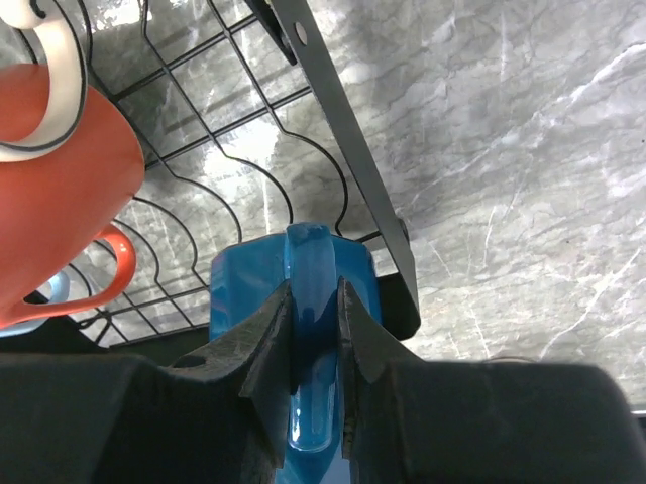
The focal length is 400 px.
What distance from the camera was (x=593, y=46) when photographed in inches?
6.93

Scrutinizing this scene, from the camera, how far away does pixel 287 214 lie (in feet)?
0.839

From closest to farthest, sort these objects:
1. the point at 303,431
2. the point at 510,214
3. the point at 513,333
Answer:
the point at 303,431 < the point at 510,214 < the point at 513,333

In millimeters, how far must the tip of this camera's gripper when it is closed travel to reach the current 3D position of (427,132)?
112

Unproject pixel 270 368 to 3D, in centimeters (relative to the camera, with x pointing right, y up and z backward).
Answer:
(-1.2, -2.5, -7.8)

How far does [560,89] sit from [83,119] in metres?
0.221

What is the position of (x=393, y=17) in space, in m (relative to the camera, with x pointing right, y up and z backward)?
(0.028, 0.101, -0.178)

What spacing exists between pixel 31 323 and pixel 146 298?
0.101 metres

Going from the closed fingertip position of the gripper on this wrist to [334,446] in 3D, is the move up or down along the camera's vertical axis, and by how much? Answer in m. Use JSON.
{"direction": "down", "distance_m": 0.050}

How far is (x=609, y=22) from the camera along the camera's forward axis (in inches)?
6.67

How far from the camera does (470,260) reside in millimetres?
264

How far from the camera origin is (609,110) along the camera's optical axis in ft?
0.632

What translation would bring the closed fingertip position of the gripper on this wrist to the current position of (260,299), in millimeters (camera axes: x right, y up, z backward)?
(-24, -6, -15)

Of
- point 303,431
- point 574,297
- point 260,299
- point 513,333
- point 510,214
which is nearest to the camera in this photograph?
point 303,431

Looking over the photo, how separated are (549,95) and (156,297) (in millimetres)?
309

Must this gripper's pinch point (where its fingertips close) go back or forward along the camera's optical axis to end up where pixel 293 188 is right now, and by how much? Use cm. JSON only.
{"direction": "forward", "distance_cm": 9.3}

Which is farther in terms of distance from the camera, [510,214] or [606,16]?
[510,214]

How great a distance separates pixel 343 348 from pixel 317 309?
4.0 cm

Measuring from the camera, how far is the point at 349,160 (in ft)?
0.486

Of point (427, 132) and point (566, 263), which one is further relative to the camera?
point (566, 263)

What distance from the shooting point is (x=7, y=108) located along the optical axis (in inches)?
5.62

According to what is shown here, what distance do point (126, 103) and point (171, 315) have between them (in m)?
0.188

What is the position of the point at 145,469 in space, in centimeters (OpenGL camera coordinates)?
(-1.7, -2.1, -3.5)

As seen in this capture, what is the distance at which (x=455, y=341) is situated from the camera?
320 millimetres

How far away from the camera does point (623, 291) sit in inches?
10.49

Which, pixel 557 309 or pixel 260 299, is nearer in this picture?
pixel 260 299

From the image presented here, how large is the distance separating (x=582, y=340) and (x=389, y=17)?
0.902ft
